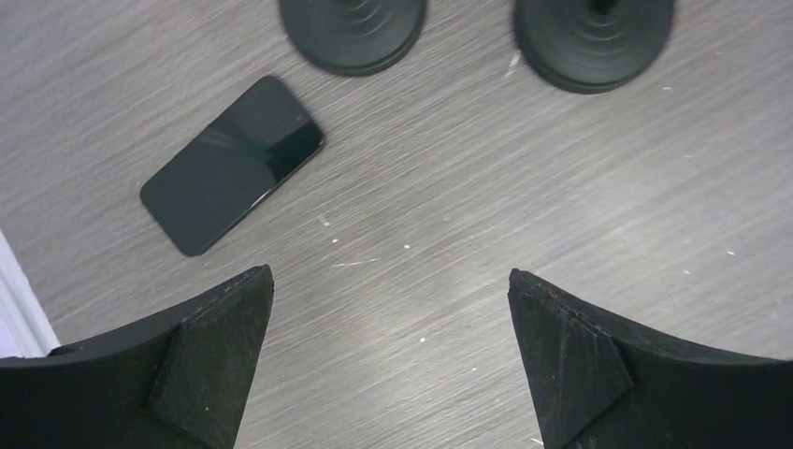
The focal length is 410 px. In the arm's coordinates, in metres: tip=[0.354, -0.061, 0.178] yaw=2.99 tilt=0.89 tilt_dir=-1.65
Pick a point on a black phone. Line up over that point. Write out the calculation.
Black phone: at (234, 164)
Where the gripper would land: (408, 252)
Offset right in the picture ~ -0.134 m
Offset up in the picture ~ 0.068 m
Picture right, in the arm's axes = (cos(yaw), sin(yaw)) = (cos(2.99), sin(2.99)) = (-0.989, 0.151)
Picture up, in the arm's axes = (-sin(yaw), cos(yaw)) = (-0.151, -0.989)
Move = offset right * picture right + offset up * picture up = -0.134 * (-0.989, 0.151) + 0.068 * (-0.151, -0.989) = (0.122, -0.087) m
Goal = tip + move = (0.354, -0.061) + (0.122, -0.087) = (0.476, -0.148) m
Distance to move = sqrt(0.122**2 + (-0.087)**2) = 0.150 m
Lined up to begin with (within 0.02 m)? 0.150 >= 0.02, so no
